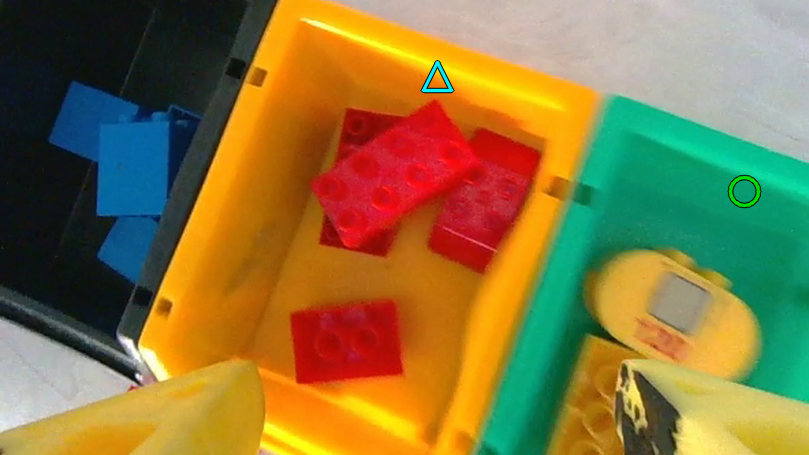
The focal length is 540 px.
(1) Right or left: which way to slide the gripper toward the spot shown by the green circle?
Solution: right
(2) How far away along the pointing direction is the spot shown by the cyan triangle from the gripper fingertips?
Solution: 0.123 metres
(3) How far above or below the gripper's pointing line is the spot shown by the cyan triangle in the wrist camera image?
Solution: up by 0.023 metres
